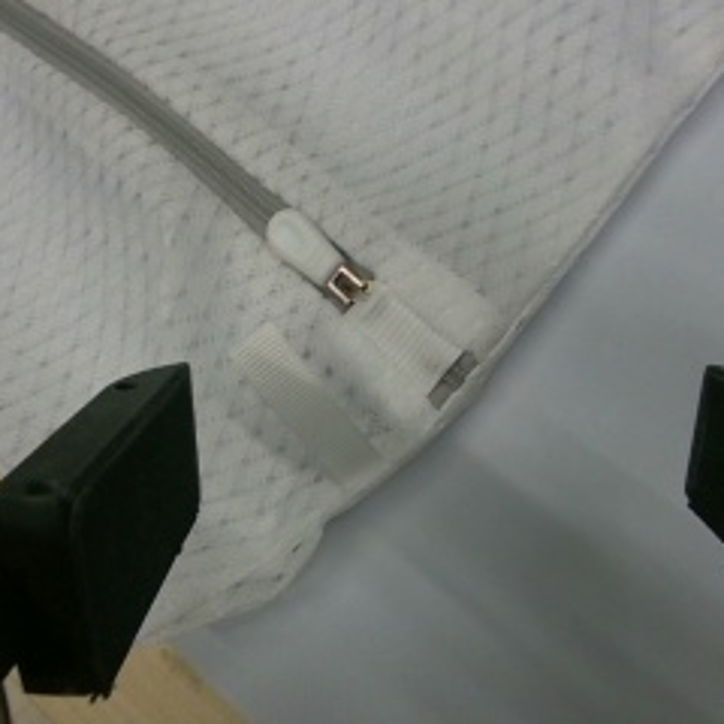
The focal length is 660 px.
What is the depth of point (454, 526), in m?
0.144
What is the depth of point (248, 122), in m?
0.162
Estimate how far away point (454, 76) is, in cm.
15.5
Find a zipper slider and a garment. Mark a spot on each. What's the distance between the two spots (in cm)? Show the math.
Zipper slider: pixel (300, 242), depth ≈ 15.1 cm
Garment: pixel (28, 254), depth ≈ 17.0 cm
Difference across the image ≈ 7.3 cm
Depth difference = 17.0 - 15.1 = 1.9 cm
Distance = √(difference across the image² + depth difference²) = √(7.3² + 1.9²) = 7.5 cm
